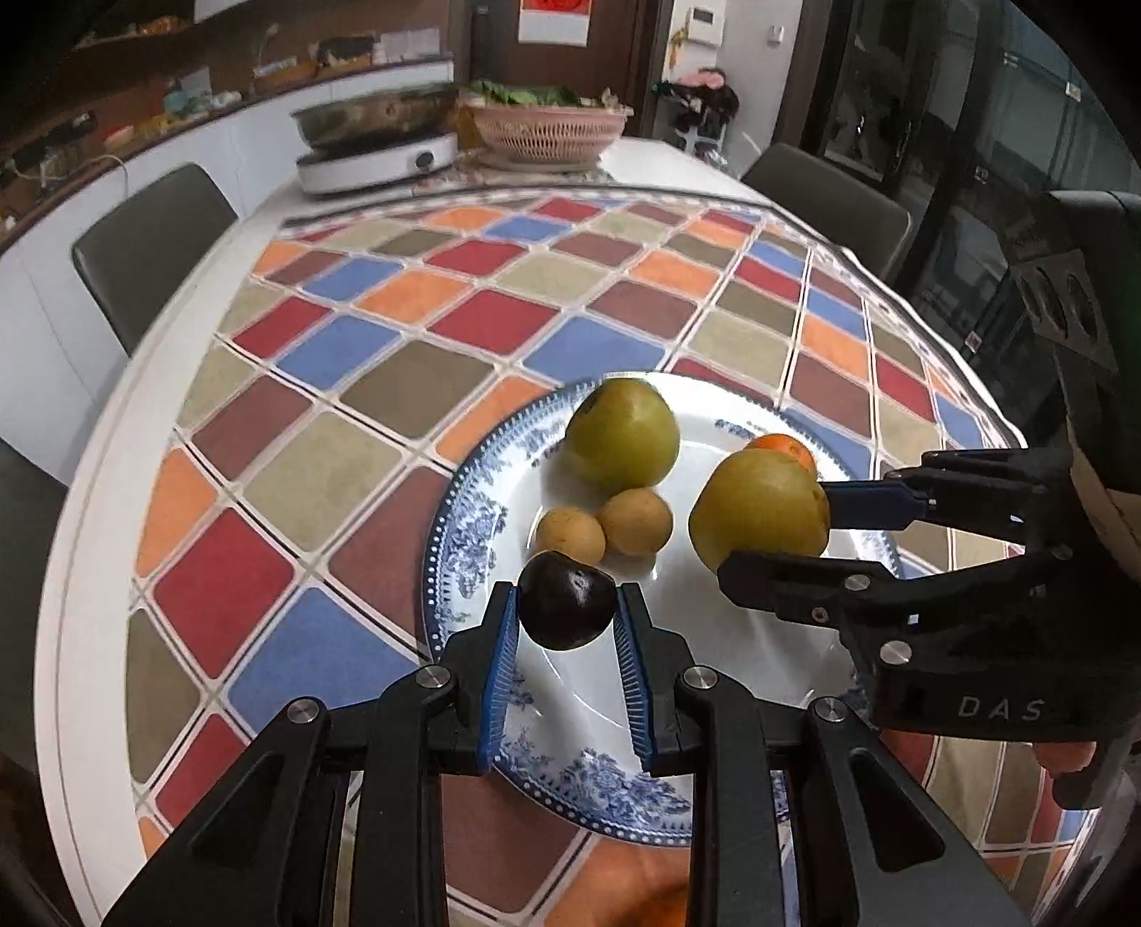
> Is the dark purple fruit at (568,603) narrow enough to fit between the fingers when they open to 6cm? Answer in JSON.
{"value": true}
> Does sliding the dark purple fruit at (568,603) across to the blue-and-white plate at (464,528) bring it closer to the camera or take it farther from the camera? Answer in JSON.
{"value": "farther"}
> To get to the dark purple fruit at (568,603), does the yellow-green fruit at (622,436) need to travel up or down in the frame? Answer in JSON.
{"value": "down"}
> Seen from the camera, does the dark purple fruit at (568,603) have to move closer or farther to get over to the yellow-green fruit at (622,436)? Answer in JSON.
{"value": "farther"}
